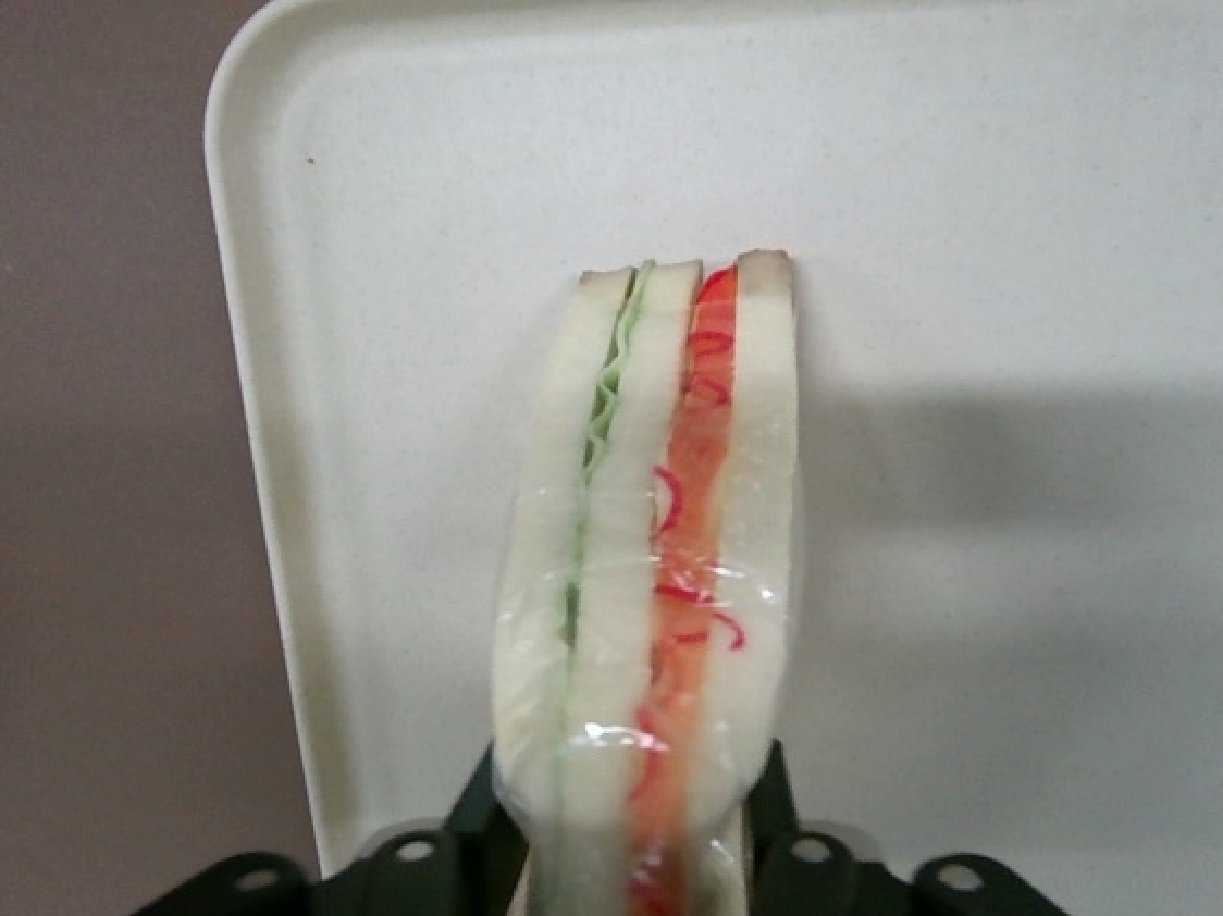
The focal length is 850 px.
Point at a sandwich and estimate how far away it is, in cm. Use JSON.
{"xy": [647, 605], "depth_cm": 13.7}
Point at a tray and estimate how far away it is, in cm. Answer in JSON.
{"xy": [1089, 299], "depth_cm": 17.7}
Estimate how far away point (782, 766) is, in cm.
14.3
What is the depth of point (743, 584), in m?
0.138
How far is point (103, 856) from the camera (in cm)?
25.3
